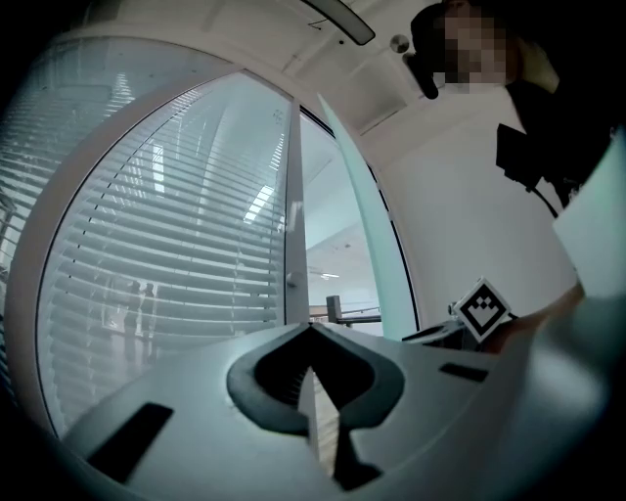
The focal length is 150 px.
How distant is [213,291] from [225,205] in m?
0.156

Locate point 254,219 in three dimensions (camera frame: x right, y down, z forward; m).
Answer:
(-0.116, -0.062, 0.283)

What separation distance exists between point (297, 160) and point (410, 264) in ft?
3.219

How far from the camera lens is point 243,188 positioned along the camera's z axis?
285 millimetres

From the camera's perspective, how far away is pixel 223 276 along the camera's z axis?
0.212 meters

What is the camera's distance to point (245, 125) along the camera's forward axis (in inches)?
13.71

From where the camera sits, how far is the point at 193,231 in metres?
0.199

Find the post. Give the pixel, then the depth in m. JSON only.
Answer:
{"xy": [294, 216], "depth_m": 0.335}

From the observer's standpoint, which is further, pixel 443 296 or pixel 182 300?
pixel 443 296

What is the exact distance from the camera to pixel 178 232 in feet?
0.596

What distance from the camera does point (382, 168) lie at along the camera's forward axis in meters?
1.483

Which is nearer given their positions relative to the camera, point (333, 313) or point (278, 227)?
point (278, 227)

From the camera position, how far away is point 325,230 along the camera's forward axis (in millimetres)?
2270

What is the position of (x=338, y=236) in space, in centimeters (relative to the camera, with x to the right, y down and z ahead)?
(39.6, -21.2, 216.6)

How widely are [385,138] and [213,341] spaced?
95.99 inches

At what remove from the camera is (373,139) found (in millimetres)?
1749

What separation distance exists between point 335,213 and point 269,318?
2.106m

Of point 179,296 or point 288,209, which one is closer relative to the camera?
point 179,296
